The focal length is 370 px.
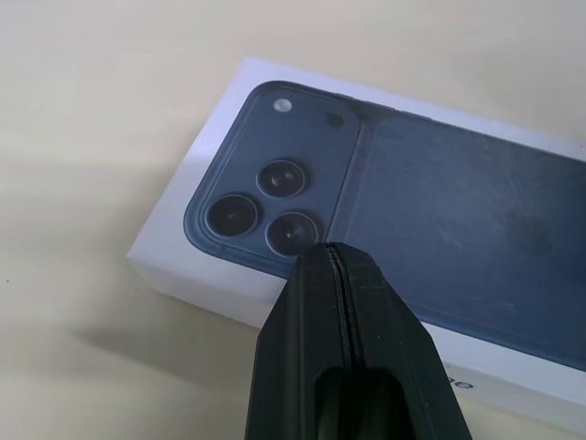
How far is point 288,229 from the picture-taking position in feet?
0.347

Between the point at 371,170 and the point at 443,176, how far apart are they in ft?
0.077

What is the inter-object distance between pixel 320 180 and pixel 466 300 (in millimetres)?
53

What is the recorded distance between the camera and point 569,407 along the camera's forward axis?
89mm

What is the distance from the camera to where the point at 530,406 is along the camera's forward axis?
9.2 centimetres

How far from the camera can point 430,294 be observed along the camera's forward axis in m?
0.098

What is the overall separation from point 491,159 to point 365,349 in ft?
0.303

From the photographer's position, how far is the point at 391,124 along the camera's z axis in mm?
125

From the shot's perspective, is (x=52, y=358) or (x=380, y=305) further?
(x=52, y=358)

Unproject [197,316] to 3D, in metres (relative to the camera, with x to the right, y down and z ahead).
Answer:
(-0.029, 0.030, 0.113)

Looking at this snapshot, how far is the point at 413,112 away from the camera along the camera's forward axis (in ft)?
0.420

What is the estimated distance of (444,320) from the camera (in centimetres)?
9.4

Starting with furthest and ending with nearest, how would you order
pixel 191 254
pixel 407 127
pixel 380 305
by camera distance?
1. pixel 407 127
2. pixel 191 254
3. pixel 380 305

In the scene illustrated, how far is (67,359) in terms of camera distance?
109 mm

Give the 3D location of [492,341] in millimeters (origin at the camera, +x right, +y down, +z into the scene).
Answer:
(51, 31, 93)

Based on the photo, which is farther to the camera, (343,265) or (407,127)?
(407,127)

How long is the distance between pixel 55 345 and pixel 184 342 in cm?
3.9

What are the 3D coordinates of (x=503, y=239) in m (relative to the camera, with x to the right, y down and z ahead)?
(0.062, 0.006, 0.108)

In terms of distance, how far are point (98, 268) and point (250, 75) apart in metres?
0.084

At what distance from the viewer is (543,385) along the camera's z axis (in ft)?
0.289

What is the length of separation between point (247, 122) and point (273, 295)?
5.8 centimetres

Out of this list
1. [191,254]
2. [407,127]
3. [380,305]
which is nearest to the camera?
[380,305]

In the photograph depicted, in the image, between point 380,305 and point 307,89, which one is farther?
point 307,89
